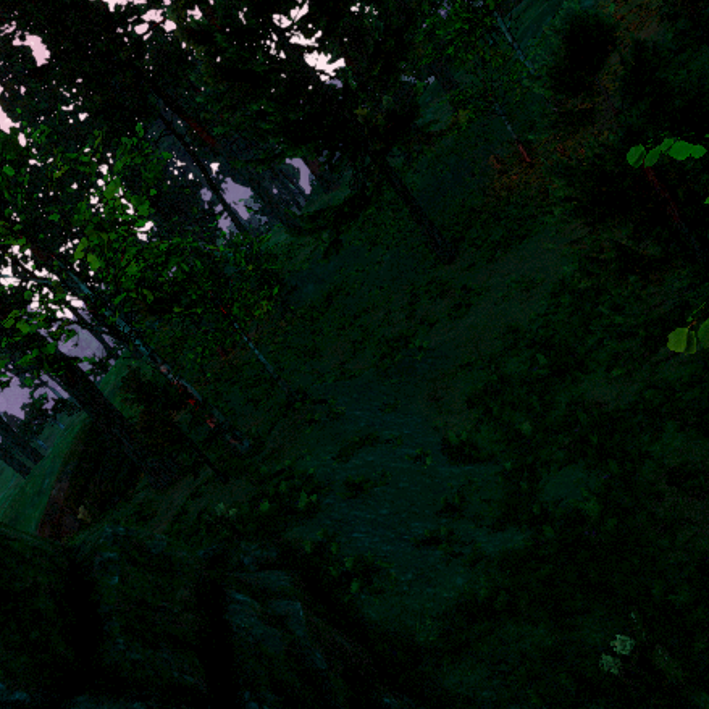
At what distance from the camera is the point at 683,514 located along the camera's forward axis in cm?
674

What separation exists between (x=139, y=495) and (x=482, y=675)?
16.3 m

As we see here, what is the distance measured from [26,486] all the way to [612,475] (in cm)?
4246

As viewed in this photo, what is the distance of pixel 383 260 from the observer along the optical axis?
2549 cm

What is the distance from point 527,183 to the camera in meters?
20.8

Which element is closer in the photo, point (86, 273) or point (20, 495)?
point (86, 273)

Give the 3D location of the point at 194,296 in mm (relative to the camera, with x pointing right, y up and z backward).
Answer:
(-3925, 1452, -12622)

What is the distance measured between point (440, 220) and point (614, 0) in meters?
14.4

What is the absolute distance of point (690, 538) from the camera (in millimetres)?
6427

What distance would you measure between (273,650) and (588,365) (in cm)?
948

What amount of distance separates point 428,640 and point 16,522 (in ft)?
128

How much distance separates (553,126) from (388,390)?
10.1m

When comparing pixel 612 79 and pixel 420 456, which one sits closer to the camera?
pixel 420 456

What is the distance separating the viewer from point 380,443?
12802 mm

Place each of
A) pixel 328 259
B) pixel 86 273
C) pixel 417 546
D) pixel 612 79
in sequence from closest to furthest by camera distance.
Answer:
pixel 417 546 < pixel 86 273 < pixel 328 259 < pixel 612 79

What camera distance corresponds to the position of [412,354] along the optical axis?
16.7 m

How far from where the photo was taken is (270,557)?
8072mm

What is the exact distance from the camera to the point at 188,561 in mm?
6217

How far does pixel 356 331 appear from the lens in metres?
24.1

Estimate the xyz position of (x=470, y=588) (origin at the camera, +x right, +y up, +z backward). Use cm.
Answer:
(158, -316, -723)

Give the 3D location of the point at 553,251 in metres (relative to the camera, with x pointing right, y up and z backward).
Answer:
(6.52, 3.42, -16.79)

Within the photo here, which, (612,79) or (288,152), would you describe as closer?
(288,152)

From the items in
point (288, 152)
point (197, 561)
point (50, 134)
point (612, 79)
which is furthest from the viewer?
point (50, 134)
